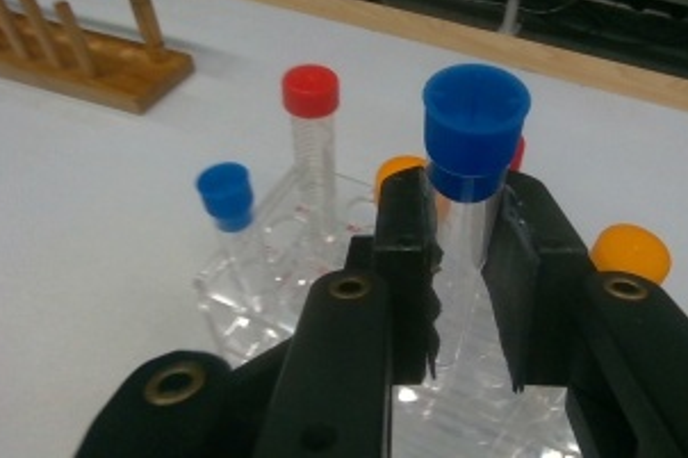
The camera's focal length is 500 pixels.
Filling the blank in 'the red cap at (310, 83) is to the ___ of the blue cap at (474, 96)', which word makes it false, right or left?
Right
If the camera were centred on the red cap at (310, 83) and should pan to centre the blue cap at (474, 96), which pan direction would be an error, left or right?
Left
